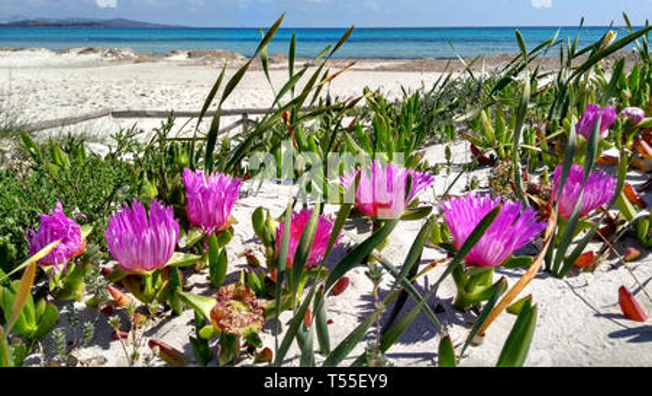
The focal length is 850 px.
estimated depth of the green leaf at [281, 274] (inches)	27
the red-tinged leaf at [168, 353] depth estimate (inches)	29
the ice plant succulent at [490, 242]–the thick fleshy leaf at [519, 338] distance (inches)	5
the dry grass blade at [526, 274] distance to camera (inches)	28
